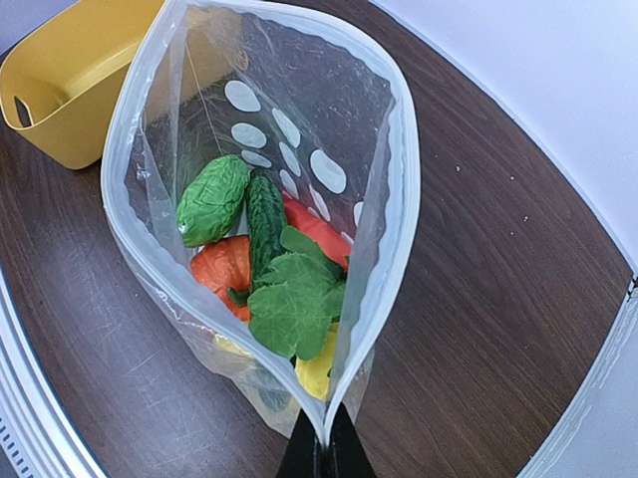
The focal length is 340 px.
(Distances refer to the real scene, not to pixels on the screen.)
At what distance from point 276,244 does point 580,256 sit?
0.43m

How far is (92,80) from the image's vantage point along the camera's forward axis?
1.267ft

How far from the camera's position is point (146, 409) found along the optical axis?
0.27m

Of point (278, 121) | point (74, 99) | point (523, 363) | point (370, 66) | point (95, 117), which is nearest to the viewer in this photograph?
point (370, 66)

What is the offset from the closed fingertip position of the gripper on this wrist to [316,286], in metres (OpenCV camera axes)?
(-0.005, -0.033, 0.055)

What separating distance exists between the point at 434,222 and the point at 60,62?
1.831ft

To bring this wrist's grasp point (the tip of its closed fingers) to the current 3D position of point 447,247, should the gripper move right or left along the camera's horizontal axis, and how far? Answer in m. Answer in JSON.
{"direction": "right", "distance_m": 0.135}

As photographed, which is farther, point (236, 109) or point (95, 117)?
point (95, 117)

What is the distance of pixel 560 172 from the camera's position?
0.42 m

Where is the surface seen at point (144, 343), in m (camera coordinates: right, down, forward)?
(-0.180, 0.106, 0.295)

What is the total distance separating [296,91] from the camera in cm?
15.3

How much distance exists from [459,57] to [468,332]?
0.43 metres

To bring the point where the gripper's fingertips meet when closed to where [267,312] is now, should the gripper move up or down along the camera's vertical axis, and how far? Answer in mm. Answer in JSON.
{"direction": "up", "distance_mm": 24}

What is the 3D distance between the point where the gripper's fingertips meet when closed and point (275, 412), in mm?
222

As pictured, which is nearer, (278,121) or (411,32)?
(278,121)

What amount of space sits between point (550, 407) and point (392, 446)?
208 millimetres

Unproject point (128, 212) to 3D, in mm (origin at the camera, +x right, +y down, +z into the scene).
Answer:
(-80, -10, 123)

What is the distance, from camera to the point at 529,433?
29.8cm

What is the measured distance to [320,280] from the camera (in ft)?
0.50

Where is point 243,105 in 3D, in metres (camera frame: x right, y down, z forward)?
(-0.044, -0.072, 0.173)

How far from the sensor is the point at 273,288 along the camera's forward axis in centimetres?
13.8

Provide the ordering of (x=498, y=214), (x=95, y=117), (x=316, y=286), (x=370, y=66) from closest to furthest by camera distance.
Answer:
(x=370, y=66)
(x=316, y=286)
(x=95, y=117)
(x=498, y=214)

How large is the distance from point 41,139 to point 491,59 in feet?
1.99

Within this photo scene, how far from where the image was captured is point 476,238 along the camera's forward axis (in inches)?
14.46

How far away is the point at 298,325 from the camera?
0.431ft

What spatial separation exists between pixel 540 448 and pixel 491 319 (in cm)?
18.5
